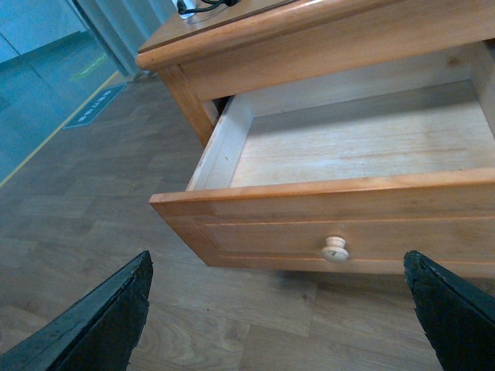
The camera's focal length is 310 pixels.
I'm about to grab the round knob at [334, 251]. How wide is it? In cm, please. 2.0 cm
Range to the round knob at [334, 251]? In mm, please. 282 mm
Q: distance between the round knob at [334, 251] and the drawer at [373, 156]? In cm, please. 17.4 cm
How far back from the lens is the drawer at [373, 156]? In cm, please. 39.7 cm
